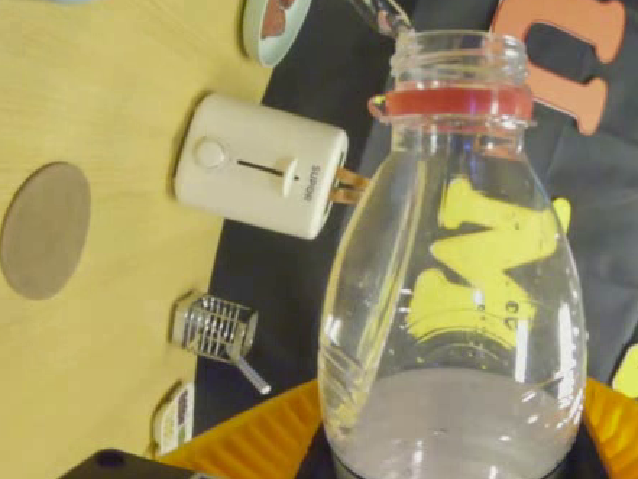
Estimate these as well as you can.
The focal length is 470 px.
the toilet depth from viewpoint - not in the image
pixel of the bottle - column 453, row 287
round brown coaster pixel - column 44, row 229
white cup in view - N
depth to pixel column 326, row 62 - 77.4 centimetres
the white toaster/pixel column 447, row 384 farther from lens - the white toaster
